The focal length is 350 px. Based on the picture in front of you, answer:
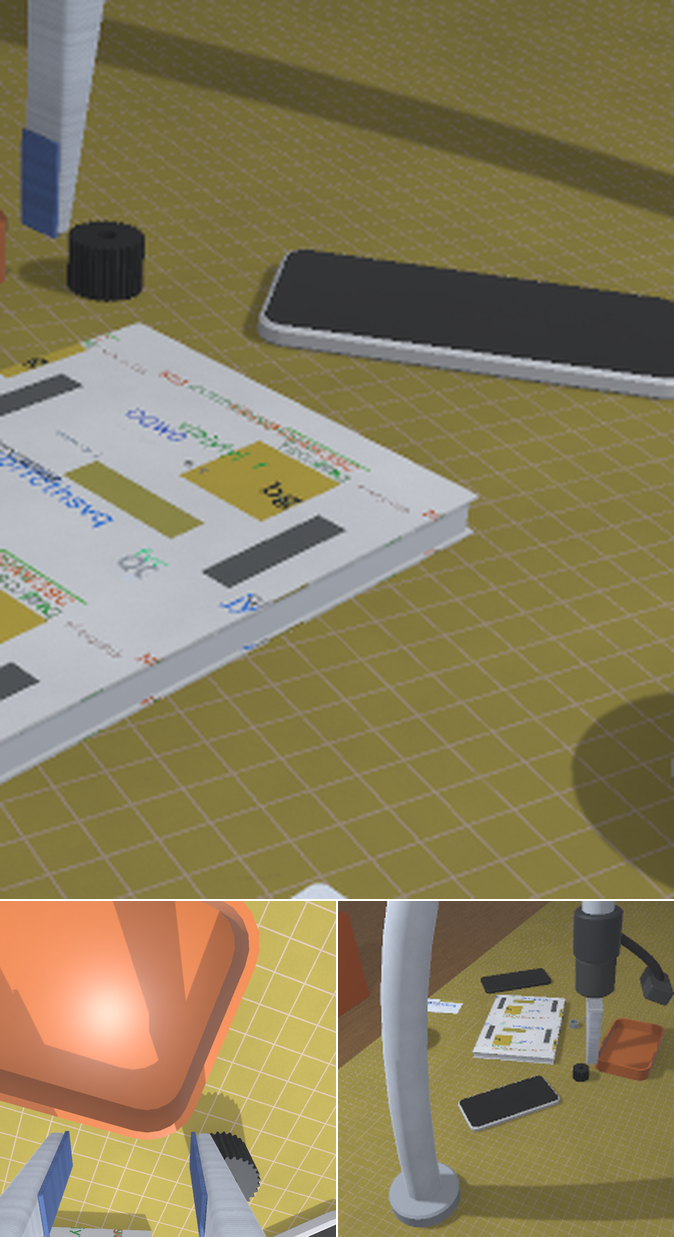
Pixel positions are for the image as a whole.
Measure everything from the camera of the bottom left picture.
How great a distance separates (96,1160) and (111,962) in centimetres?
9.3

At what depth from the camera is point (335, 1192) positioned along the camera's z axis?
18.3cm

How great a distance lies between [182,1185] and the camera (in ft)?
0.58

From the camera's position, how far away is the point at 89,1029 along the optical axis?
14.2cm

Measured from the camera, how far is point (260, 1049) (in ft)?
0.50

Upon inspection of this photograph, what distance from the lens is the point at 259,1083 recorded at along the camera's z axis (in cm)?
15.9

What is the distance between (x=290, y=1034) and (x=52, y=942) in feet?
0.34

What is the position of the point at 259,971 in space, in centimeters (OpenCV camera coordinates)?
(3.6, -3.9, 14.1)

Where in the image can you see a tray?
(85, 1004)

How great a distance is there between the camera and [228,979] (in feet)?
0.44

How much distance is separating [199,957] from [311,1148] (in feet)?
0.35

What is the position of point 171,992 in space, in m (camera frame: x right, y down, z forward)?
(0.001, -0.030, 0.139)

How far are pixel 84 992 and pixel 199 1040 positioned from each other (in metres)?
0.05

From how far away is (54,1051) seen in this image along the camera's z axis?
0.14 m

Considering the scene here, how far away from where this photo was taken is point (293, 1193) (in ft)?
0.60
